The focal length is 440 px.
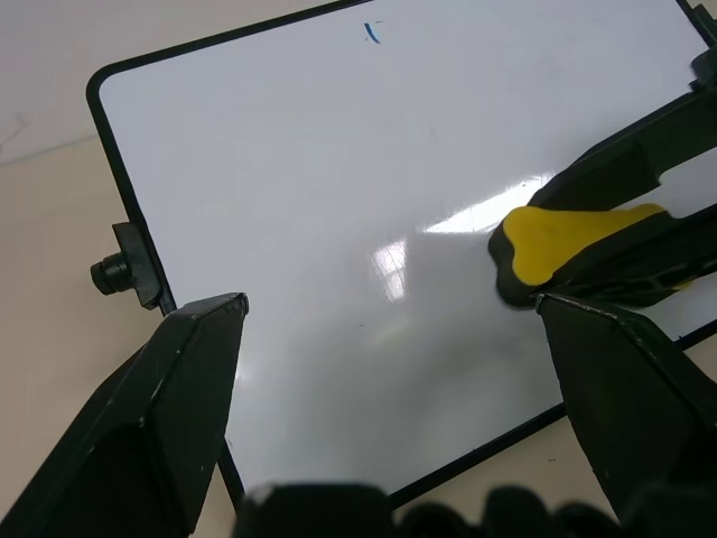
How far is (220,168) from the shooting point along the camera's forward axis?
0.569 ft

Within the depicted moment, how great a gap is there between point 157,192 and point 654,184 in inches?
7.11

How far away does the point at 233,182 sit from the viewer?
17.2cm

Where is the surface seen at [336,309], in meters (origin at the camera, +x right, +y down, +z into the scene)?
(-0.008, 0.014, 0.163)

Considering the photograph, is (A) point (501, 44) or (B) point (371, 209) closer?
(B) point (371, 209)

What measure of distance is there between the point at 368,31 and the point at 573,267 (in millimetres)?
137

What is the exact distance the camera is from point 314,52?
0.192 meters

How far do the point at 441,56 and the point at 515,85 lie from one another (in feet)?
0.117

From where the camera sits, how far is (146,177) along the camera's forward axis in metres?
0.170

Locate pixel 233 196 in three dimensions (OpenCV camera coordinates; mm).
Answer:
(-48, -30, 171)

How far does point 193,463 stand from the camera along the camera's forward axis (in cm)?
7.1

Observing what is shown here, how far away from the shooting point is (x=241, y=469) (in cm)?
14.7

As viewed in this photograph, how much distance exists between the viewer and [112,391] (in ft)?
0.207

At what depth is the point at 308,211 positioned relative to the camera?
0.564 ft

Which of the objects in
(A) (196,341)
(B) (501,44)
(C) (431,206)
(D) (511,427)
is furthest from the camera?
(B) (501,44)

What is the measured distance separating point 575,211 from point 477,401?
78 millimetres

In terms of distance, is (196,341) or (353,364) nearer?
(196,341)

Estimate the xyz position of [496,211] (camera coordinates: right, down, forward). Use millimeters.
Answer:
(57, -25, 179)

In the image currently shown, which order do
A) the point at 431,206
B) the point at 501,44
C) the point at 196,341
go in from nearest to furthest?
the point at 196,341 < the point at 431,206 < the point at 501,44

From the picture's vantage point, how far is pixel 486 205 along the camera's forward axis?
180 mm

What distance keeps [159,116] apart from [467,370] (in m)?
0.157

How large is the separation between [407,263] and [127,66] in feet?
0.466

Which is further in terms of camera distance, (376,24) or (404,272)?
(376,24)
